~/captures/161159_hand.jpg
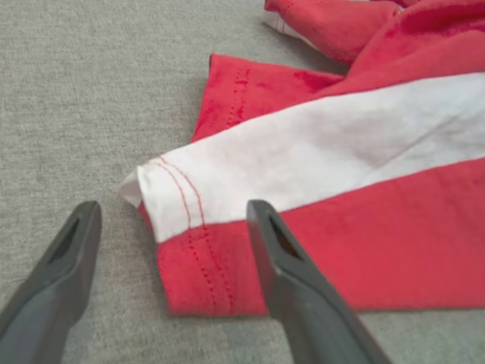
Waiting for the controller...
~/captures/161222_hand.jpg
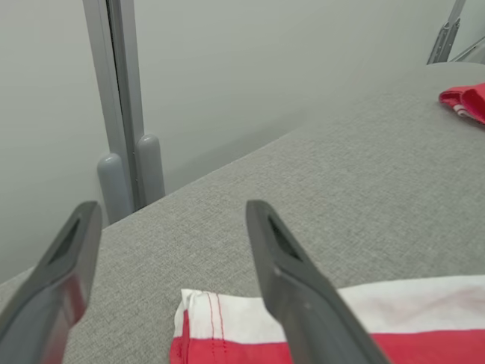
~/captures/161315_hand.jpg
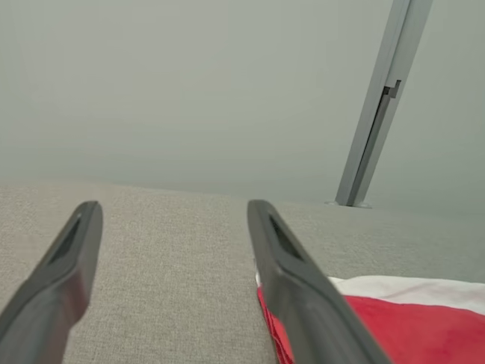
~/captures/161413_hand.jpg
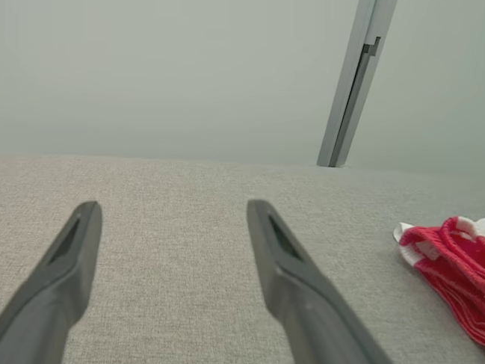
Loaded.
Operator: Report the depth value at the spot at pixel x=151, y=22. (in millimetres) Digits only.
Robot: 627
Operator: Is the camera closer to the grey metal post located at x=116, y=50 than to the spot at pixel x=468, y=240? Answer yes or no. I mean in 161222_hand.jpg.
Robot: No.
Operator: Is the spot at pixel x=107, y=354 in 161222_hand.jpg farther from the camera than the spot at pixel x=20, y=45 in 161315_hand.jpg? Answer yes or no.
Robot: No.
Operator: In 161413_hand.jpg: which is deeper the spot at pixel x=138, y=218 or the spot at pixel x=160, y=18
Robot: spot at pixel x=160, y=18
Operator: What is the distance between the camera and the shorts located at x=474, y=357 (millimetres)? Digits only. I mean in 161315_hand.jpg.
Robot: 265
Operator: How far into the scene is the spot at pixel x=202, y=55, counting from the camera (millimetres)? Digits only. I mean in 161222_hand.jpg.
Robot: 557
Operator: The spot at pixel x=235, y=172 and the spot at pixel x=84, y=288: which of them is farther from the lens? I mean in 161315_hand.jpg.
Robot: spot at pixel x=235, y=172
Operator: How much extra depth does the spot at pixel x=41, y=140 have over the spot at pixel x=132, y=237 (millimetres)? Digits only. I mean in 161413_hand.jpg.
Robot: 390
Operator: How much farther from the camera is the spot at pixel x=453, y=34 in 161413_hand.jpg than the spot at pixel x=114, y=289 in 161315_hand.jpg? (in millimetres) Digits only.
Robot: 461
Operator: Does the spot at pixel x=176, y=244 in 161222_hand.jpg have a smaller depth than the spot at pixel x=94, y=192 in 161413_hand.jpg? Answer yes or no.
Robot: Yes.
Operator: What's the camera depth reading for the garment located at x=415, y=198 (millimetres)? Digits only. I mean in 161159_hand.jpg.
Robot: 169
